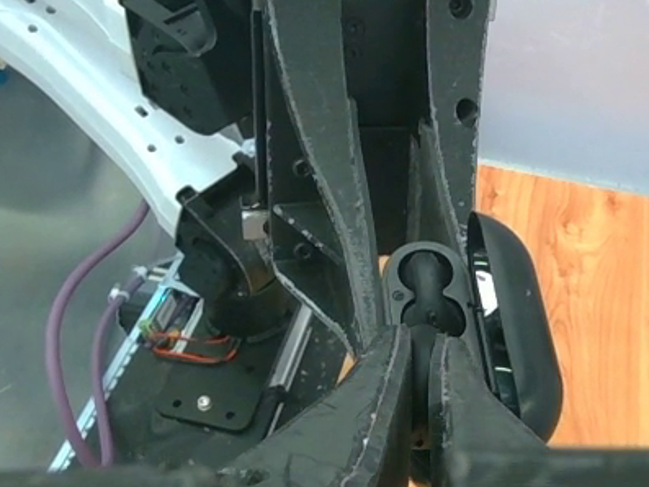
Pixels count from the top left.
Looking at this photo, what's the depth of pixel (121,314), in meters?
0.593 meters
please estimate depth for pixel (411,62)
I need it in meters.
0.228 meters
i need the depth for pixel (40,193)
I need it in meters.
0.690 meters
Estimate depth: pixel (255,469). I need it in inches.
3.0 inches
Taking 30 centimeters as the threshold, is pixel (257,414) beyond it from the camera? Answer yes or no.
yes
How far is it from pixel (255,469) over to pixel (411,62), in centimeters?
17.7 centimeters
